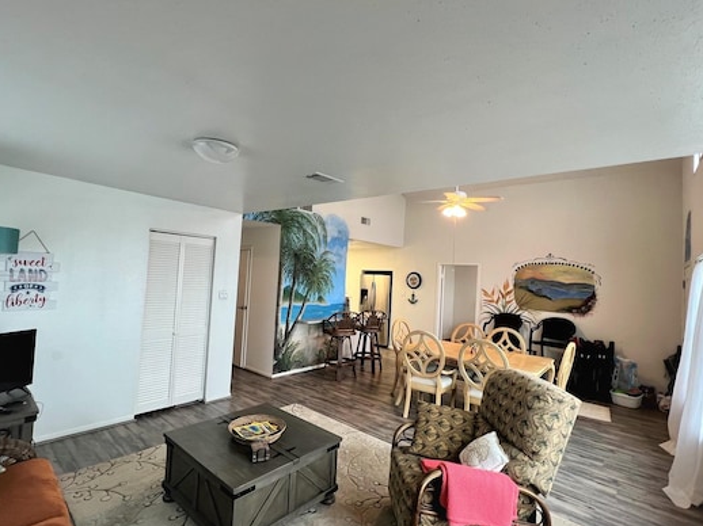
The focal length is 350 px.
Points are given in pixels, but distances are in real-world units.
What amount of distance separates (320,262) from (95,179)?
12.2ft

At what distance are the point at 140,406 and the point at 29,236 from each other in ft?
6.89

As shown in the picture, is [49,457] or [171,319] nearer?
[49,457]

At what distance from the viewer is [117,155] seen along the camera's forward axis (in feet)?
8.03

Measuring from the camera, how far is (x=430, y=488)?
2.06 meters

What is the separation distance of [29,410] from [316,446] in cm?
212

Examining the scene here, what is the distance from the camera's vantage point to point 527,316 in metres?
6.78

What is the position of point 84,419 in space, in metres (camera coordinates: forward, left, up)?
(3.33, 2.66, -1.56)

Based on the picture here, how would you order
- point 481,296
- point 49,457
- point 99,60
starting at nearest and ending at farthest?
point 99,60 → point 49,457 → point 481,296

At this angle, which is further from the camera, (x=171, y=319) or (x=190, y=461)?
(x=171, y=319)

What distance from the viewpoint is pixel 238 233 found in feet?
15.3

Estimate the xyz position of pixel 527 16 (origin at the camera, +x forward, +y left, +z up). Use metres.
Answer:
(1.05, -0.52, 0.73)

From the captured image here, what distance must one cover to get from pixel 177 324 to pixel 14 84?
3.11m

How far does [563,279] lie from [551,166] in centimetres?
488

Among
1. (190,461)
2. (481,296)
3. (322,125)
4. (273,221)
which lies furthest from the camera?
(481,296)

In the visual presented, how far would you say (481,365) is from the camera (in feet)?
13.4

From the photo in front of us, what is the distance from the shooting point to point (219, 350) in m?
4.53

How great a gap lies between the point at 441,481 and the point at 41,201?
390cm

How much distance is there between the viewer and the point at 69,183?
3144 millimetres

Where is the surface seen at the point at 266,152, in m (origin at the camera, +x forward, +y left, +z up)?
(2.29, 0.57, 0.74)

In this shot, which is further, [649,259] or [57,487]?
[649,259]

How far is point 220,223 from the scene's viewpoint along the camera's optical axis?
4.43 metres

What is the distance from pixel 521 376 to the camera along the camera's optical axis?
2.45m
